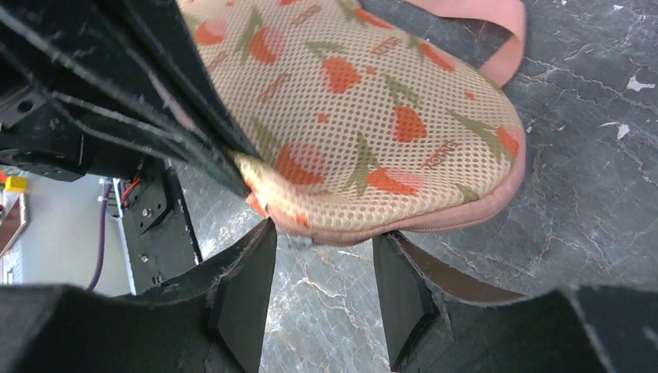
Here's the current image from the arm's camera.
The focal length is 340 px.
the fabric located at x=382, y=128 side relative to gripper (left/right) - right
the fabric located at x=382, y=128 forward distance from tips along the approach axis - 1.6 in
